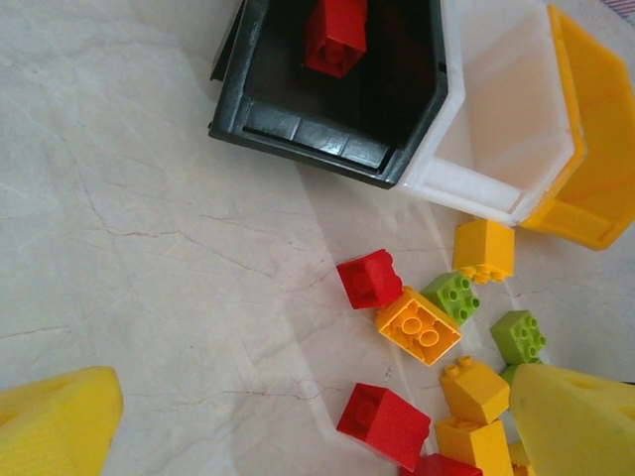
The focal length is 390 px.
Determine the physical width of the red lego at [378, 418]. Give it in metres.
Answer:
0.03 m
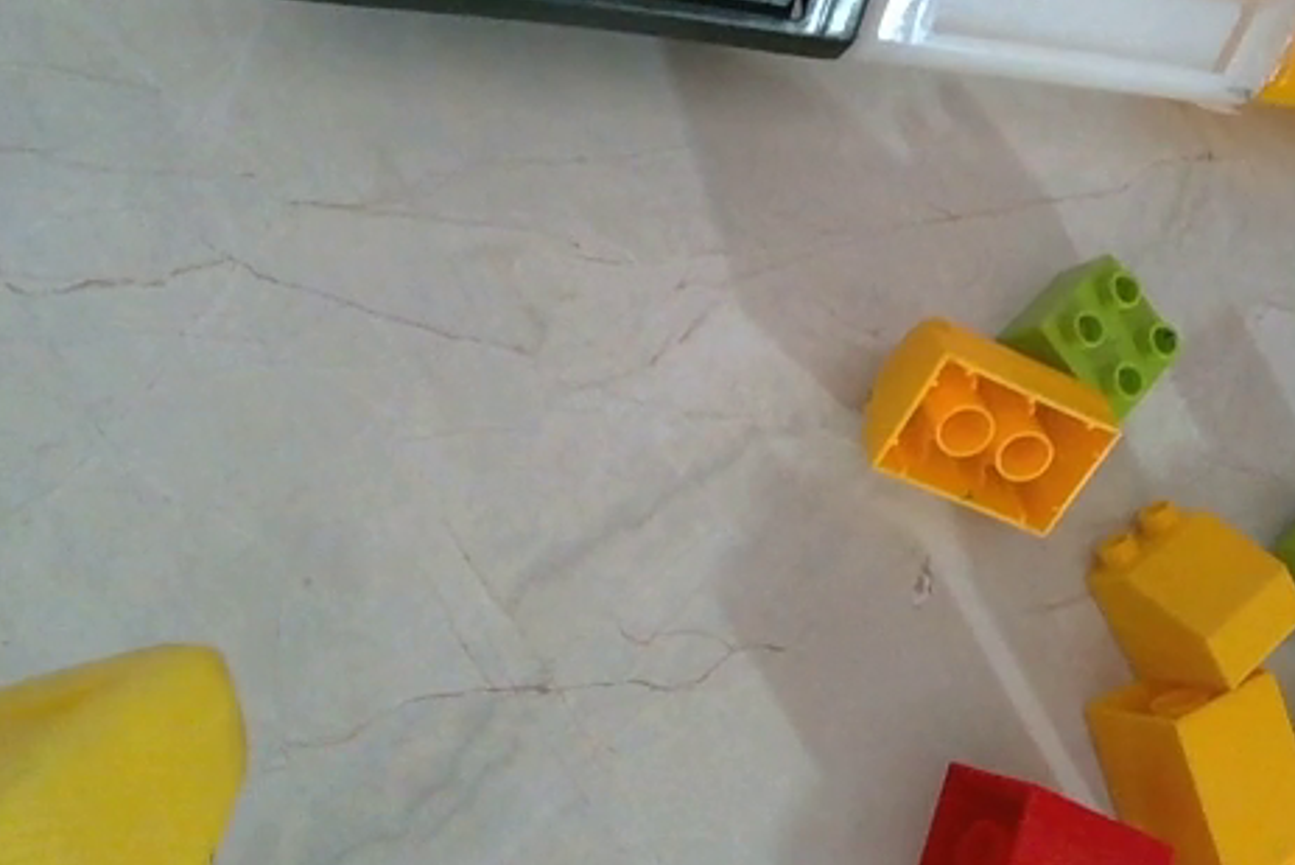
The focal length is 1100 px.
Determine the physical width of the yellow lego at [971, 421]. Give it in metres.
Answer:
0.04 m
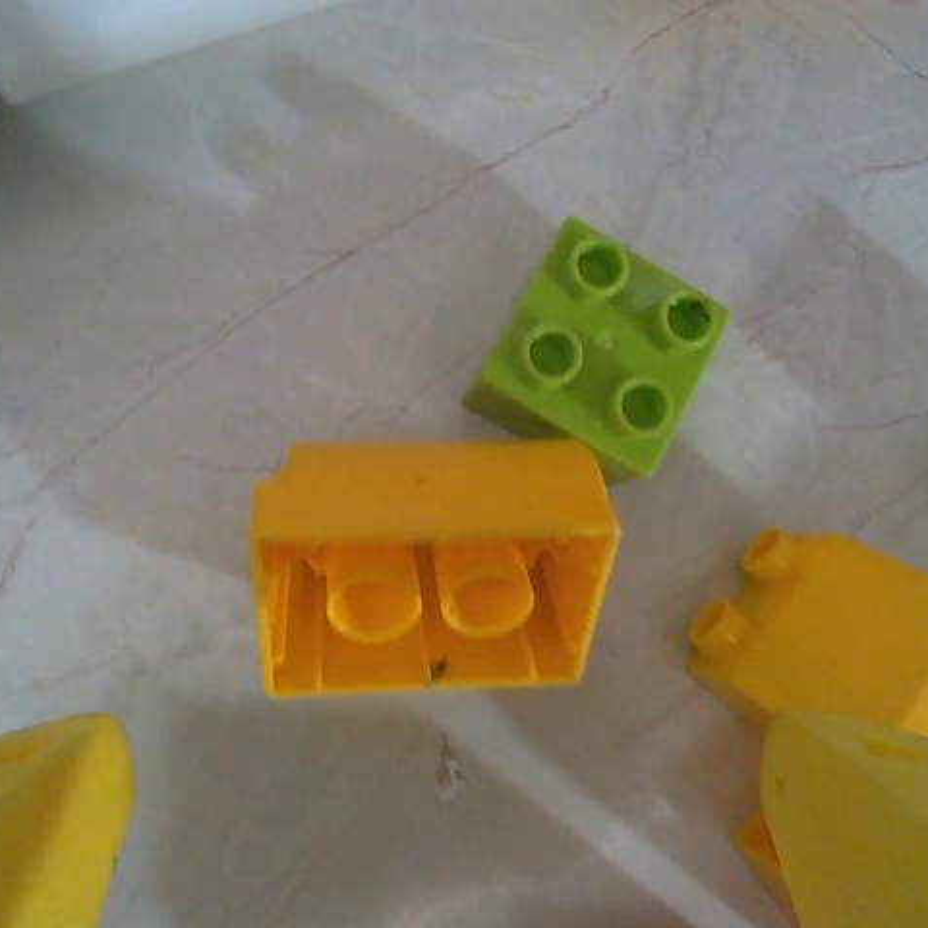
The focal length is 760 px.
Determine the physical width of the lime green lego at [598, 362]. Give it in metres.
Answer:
0.03 m
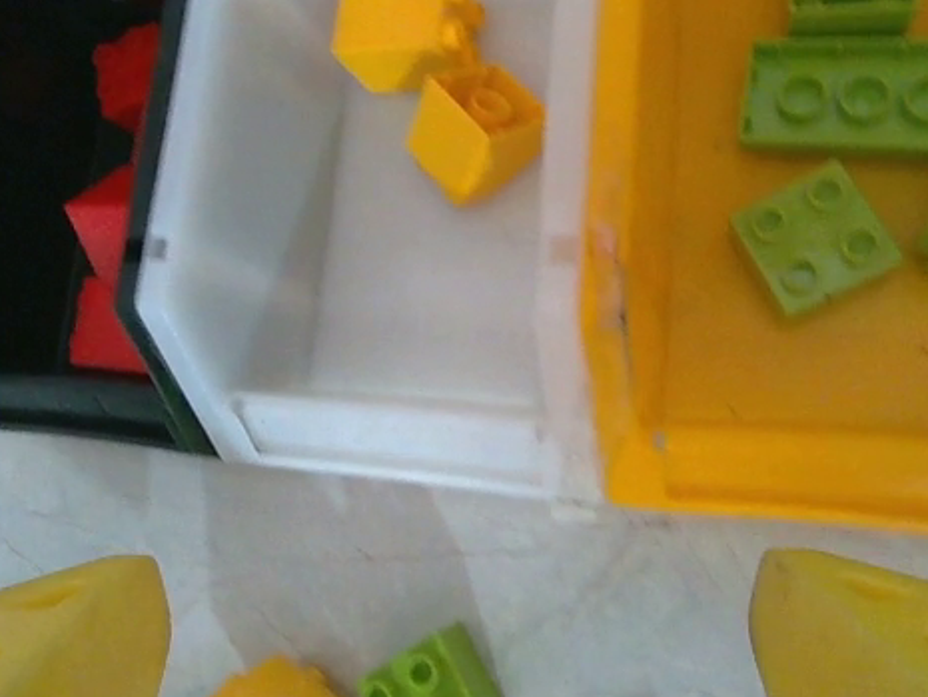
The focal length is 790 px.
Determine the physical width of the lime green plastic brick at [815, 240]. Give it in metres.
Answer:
0.03 m
